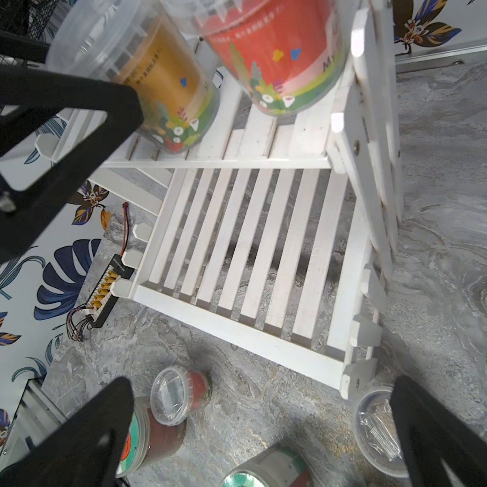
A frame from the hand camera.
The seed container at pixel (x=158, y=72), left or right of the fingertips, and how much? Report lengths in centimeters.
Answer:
Left by 5.6 centimeters.
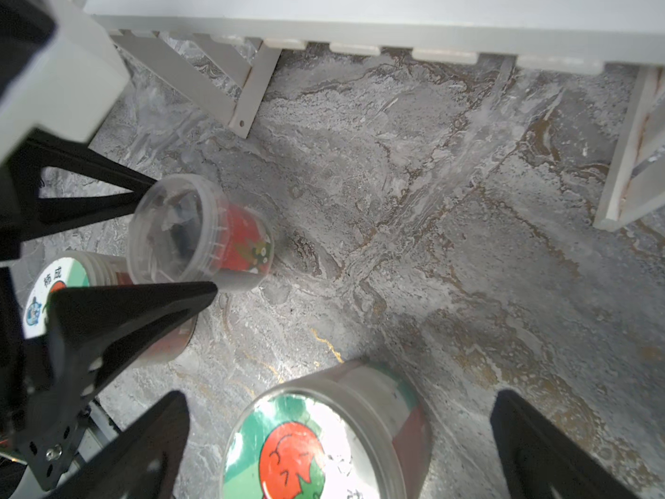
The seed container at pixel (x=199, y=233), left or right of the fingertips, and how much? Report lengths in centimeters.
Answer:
Left by 8.5 centimeters.
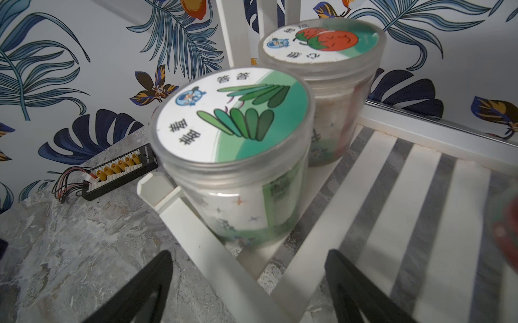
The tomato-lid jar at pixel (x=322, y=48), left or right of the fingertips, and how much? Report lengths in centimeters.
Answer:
Right by 4.5 centimeters.
